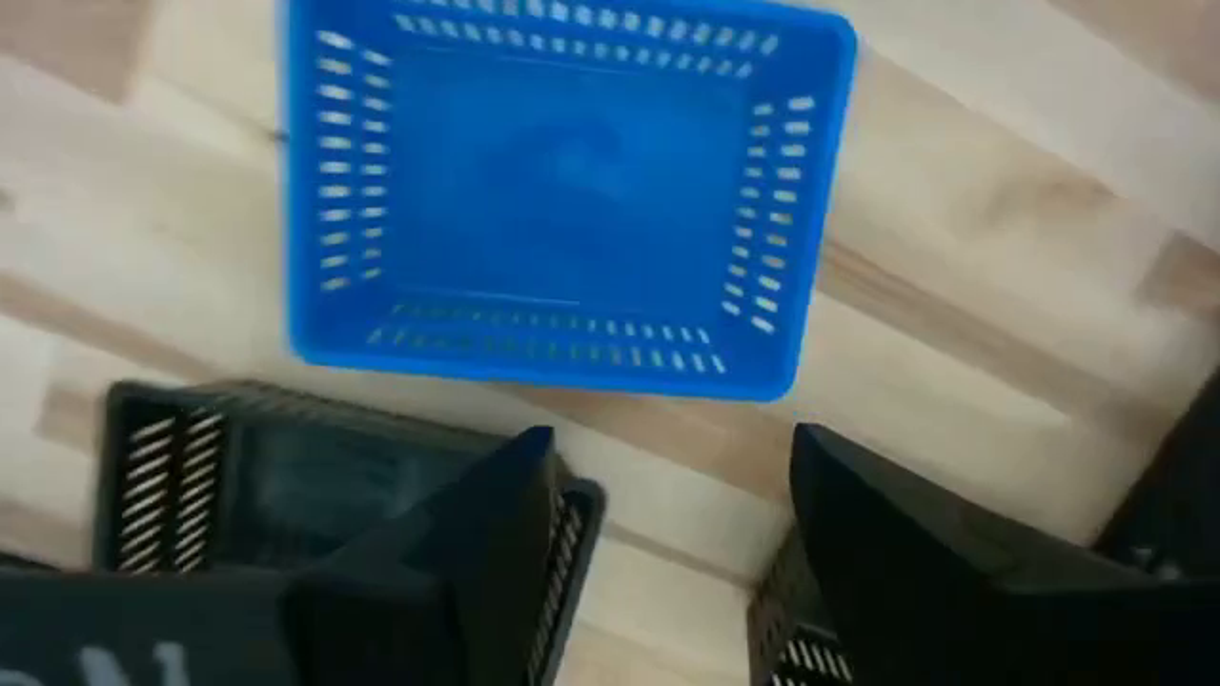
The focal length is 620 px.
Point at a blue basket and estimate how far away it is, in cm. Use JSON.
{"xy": [561, 155], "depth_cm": 22.7}
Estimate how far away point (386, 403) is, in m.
0.246
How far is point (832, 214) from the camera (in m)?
0.244
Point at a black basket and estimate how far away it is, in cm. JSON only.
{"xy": [256, 469], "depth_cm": 24.6}
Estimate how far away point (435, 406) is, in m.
0.248
